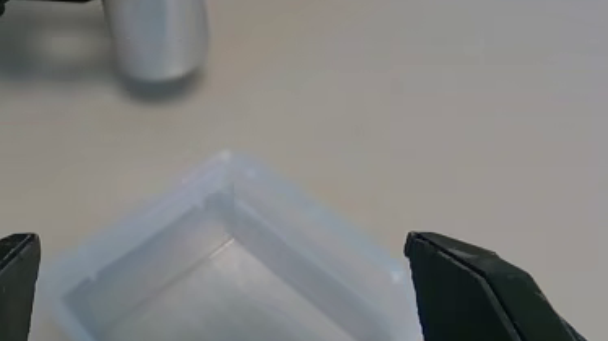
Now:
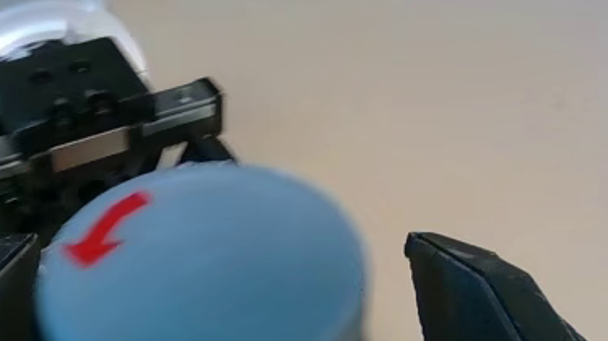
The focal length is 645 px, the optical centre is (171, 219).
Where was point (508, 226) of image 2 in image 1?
[280, 21]
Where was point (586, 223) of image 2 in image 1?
[339, 0]
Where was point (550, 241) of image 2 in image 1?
[315, 21]
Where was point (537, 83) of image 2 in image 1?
out of view
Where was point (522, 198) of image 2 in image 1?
out of view
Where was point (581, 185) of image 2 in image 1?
out of view
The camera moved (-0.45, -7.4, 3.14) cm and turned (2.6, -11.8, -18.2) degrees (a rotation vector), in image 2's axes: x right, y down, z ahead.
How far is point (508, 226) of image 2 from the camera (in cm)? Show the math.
Same point in image 1: (280, 21)
Lens distortion: small
Without the rotation = (280, 21) rotated by (-2.6, 11.8, 18.2) degrees = (476, 108)
Disparity in y = 108 - 226 = -118 px
Pixels from centre = 108 - 219 = -111 px
Depth = (focal length × move down - pixels from centre × move ahead) / disparity = (645 × (-7.4) - (-111) × 3.14) / (-118) = (-4773 - (-348.54)) / (-118) = -4424.46 / (-118) = 37.5 cm
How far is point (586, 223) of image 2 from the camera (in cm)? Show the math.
Same point in image 1: (339, 0)
Lens distortion: small
Without the rotation = (339, 0) rotated by (-2.6, 11.8, 18.2) degrees = (548, 104)
Disparity in y = 104 - 223 = -119 px
Pixels from centre = 104 - 219 = -115 px
Depth = (focal length × move down - pixels from centre × move ahead) / disparity = (645 × (-7.4) - (-115) × 3.14) / (-119) = (-4773 - (-361.1)) / (-119) = -4411.9 / (-119) = 37.1 cm
